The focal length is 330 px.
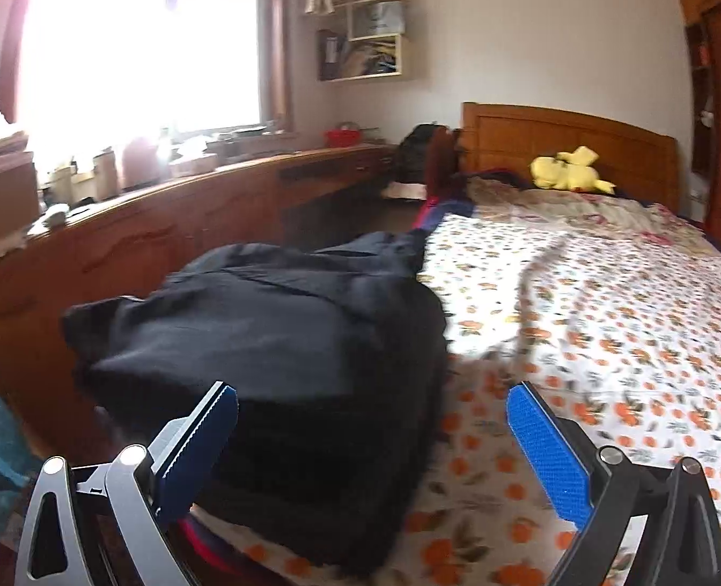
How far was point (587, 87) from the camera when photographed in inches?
54.73

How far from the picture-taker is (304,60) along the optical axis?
168.8cm

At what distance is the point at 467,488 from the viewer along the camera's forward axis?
0.275 metres

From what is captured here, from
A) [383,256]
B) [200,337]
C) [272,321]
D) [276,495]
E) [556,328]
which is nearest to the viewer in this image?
[276,495]

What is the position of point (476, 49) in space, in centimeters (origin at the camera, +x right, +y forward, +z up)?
(72.7, 159.1, 156.0)

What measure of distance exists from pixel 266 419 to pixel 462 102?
7.244 feet

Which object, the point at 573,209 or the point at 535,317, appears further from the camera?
the point at 573,209

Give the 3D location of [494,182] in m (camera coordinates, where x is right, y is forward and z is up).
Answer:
(0.729, 1.623, 0.605)

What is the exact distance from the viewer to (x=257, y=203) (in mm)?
1044

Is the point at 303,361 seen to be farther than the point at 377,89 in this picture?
No

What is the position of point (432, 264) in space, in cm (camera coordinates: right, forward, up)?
(18.2, 82.6, 7.2)

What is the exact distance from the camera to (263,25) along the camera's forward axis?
138.4cm

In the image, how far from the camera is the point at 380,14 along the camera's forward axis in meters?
1.543

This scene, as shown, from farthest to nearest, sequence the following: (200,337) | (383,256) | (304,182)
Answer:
(304,182) → (383,256) → (200,337)

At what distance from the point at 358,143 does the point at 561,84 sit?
1.404 meters

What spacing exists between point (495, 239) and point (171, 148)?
1.172 m

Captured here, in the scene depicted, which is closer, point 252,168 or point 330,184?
point 252,168

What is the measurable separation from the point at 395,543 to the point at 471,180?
1715 millimetres

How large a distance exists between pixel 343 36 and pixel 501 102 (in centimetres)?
112.6

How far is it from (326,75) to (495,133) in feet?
3.802

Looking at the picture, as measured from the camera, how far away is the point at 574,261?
80.5 cm

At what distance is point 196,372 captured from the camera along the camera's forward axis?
17.3 centimetres

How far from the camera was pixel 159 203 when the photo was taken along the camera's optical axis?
27.71 inches
